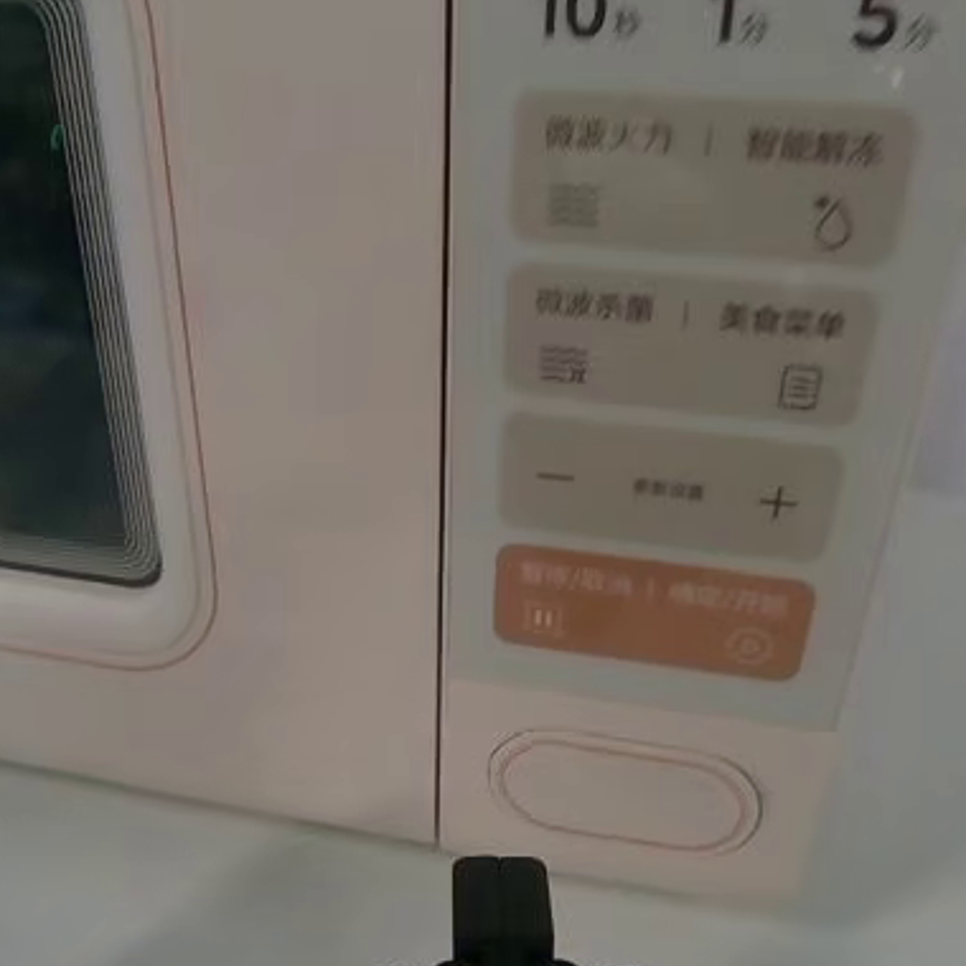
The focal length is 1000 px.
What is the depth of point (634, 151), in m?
0.150
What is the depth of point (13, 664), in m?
0.239
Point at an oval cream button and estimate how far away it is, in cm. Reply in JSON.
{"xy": [631, 796], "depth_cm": 21.3}
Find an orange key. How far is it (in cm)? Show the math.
Location: (654, 613)
Edges: (497, 589), (807, 633)
Span in pixels = √((807 - 497)² + (633 - 589)²) = 313 px
True span ≈ 5.8 cm
Distance from the camera = focal length × true span / span in pixels = 1000 × 5.8 / 313 = 18.5 cm
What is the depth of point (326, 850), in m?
0.251
